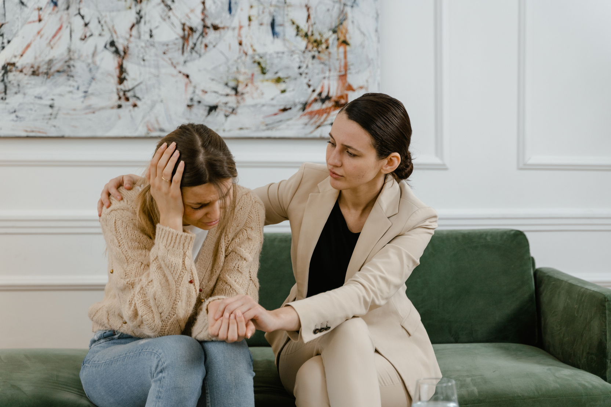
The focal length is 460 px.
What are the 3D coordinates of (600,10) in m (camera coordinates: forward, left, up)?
(2.20, -1.42, 0.93)

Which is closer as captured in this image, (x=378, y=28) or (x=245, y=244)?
(x=245, y=244)

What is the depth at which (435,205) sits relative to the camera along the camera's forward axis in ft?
7.02

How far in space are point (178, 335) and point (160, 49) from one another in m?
1.38

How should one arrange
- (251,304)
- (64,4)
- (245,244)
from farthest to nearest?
(64,4) > (245,244) > (251,304)

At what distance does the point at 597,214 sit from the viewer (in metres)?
2.18

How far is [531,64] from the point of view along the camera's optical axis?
2.15 meters

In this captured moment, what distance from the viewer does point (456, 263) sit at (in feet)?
5.99

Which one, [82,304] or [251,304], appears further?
[82,304]

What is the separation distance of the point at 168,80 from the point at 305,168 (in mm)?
894

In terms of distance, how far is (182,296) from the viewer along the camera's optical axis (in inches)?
45.0

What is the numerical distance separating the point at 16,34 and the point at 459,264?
2.10 meters

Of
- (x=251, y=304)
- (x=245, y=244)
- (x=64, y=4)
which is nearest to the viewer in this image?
(x=251, y=304)

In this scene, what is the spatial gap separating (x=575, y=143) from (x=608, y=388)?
124 cm

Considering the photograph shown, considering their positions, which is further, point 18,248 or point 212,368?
point 18,248

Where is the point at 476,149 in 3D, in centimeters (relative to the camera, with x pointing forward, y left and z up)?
(214, -80, 25)

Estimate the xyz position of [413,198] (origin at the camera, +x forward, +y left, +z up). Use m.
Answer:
(1.38, -0.33, 0.01)

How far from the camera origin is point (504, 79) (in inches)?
84.4

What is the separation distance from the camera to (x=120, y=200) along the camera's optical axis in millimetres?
1248

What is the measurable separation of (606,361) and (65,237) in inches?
83.2

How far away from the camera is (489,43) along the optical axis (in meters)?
2.13

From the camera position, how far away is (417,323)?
1369mm

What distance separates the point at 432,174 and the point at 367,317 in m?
1.04
